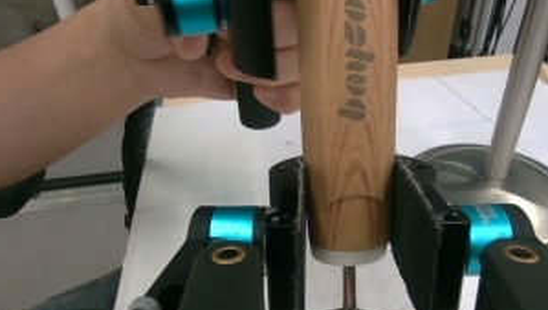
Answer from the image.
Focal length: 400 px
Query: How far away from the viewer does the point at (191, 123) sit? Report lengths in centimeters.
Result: 47.3 centimeters
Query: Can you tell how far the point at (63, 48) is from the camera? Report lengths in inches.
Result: 10.7 inches
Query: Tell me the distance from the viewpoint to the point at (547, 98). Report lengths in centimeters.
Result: 47.3 centimeters
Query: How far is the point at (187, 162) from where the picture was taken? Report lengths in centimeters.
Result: 40.3 centimeters
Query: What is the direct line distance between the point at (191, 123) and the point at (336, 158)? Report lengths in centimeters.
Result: 39.6 centimeters
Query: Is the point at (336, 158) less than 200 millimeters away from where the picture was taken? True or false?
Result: True
